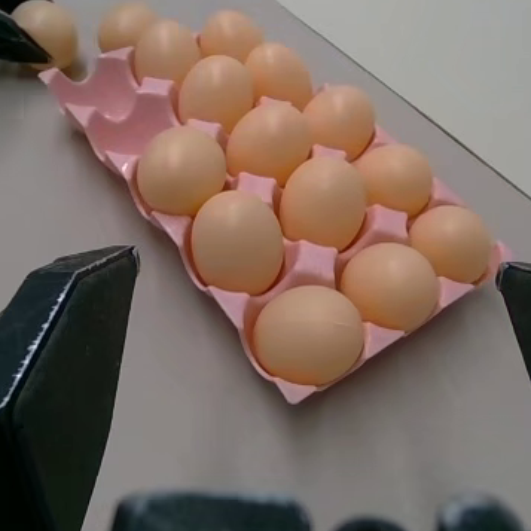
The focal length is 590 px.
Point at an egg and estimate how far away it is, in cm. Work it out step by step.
Position in the image: (310, 330)
Edge pixels: (271, 373), (346, 299)
Apparent size = √((346 − 271)² + (373 − 299)²) = 105 px
Physical size ≈ 4.1 cm
Distance = focal length × physical size / apparent size = 590 × 4.1 / 105 = 23.0 cm
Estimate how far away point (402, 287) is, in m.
0.240
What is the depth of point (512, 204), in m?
0.354
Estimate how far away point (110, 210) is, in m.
0.307
